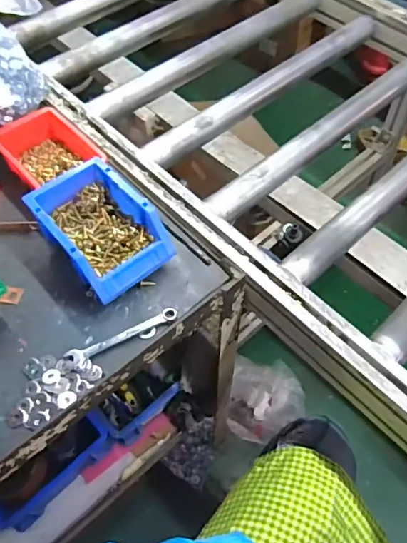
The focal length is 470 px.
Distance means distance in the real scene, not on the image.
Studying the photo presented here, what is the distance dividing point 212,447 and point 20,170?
778 mm

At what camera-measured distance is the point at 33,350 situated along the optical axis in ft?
1.741

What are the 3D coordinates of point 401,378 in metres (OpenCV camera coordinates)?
(0.222, 0.119, 0.525)

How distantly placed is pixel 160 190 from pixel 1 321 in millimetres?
270

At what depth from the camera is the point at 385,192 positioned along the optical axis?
2.259 ft

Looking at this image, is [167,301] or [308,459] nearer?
[167,301]

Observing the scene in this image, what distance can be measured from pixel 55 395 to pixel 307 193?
641mm

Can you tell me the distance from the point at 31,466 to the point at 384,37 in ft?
3.384

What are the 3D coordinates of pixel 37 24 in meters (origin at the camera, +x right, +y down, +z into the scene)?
(-0.325, -0.484, 0.930)

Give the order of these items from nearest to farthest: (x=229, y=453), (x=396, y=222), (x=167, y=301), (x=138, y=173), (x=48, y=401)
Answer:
(x=48, y=401) → (x=167, y=301) → (x=138, y=173) → (x=229, y=453) → (x=396, y=222)

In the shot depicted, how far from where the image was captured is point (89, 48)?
888 millimetres

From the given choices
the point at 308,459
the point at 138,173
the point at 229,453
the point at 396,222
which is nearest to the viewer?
the point at 308,459

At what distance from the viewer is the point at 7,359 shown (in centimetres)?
53.0

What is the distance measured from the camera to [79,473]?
0.834 metres

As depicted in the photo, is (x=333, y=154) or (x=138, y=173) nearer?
(x=138, y=173)

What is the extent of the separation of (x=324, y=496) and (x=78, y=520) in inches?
16.90

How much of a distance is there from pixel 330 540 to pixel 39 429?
363 mm

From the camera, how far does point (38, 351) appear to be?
1.742ft

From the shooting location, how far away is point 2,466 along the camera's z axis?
0.464 m

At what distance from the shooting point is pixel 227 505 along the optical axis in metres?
0.602

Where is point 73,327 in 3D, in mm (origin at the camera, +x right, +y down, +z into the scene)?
(-146, 62, 544)

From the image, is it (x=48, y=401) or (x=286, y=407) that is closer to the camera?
(x=48, y=401)

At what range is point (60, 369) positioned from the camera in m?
0.514
